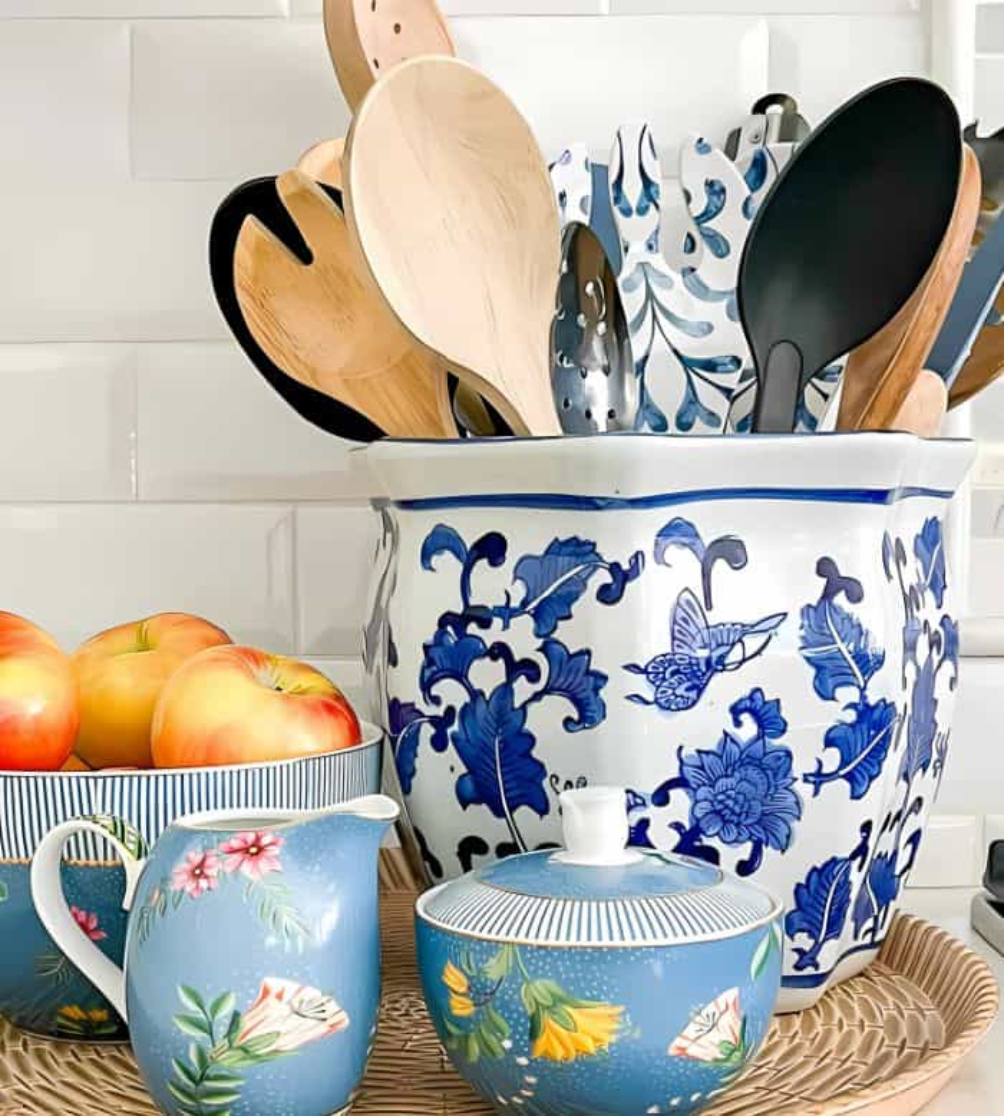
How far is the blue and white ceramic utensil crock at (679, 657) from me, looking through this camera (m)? 0.731 metres
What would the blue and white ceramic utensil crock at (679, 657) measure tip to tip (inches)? 8.0 inches
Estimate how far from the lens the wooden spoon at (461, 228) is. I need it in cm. 78.3 centimetres
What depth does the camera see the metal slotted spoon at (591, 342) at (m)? 0.832 metres
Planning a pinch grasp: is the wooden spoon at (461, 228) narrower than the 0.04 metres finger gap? nope
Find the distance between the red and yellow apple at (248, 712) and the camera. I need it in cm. 75.9 centimetres
